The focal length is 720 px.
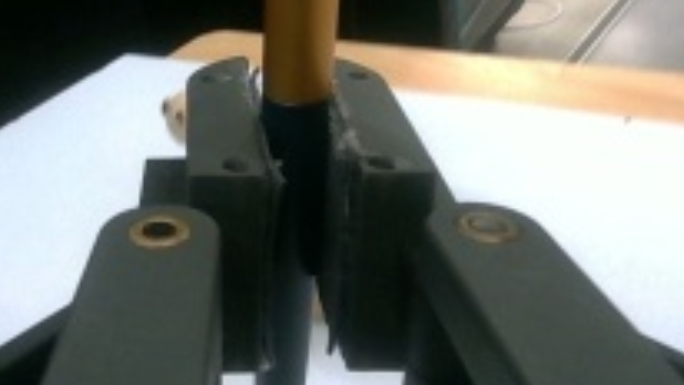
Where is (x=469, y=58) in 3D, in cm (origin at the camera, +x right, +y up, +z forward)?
(9.2, 10.1, 55.1)

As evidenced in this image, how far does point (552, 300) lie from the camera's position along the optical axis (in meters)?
0.068

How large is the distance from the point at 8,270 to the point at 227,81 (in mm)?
317

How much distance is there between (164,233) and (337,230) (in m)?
0.024

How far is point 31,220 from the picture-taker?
405mm

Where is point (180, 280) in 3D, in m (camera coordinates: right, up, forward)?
(-0.015, -0.008, 0.065)

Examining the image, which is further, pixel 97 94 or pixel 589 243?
pixel 97 94

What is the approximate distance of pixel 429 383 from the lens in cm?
8.2

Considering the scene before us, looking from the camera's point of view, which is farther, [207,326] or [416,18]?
[416,18]

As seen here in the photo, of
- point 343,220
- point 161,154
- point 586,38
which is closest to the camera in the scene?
point 343,220

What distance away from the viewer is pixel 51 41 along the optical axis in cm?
126.0

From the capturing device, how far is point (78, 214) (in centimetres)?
40.6

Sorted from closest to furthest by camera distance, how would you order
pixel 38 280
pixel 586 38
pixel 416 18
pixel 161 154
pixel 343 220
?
pixel 343 220 → pixel 38 280 → pixel 161 154 → pixel 416 18 → pixel 586 38

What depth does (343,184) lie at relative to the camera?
86mm

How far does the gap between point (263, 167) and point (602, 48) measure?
2.134 metres

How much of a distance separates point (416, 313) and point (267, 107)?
0.032m

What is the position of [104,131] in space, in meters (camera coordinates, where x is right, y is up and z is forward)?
(-0.167, 0.043, 0.489)

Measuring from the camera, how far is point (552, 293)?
0.225 feet

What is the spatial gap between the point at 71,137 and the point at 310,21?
0.441 metres

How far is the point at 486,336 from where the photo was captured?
64 millimetres

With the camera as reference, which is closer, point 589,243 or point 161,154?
point 589,243

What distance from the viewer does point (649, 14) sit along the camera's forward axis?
2.184 metres
